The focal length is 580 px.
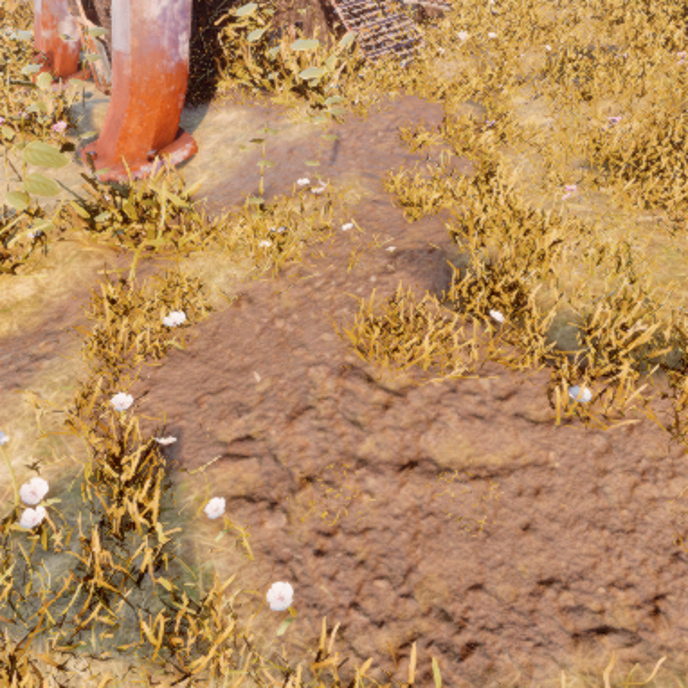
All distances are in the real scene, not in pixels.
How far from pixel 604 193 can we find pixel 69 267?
8478 millimetres

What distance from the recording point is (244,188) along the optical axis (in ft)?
33.0

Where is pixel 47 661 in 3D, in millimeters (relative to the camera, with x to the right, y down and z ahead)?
(-2009, 2129, 3812)

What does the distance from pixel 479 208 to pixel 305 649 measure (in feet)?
19.0

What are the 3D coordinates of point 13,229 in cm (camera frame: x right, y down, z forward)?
(-557, -192, 888)

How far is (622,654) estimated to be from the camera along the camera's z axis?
176 inches

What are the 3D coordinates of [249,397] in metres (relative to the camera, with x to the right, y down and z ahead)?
(-1.08, 0.57, 6.34)

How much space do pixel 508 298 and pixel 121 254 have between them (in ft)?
18.6

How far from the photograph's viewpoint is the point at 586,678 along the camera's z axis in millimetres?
4323

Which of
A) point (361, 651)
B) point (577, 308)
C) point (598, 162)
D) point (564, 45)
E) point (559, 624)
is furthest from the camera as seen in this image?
point (564, 45)

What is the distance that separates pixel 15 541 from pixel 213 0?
13.0 meters

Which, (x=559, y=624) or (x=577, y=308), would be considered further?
(x=577, y=308)

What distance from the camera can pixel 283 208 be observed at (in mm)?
8621

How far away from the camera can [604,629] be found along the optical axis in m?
4.62

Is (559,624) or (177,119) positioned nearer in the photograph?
(559,624)

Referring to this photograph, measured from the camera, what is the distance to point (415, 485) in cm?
545

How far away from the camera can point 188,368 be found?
261 inches

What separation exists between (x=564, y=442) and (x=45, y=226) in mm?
7381

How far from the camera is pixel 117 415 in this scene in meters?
5.74

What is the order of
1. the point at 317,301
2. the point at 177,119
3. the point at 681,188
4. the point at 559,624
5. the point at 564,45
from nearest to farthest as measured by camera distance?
the point at 559,624, the point at 317,301, the point at 681,188, the point at 177,119, the point at 564,45

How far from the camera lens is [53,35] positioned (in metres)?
15.7

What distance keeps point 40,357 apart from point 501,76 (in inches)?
472
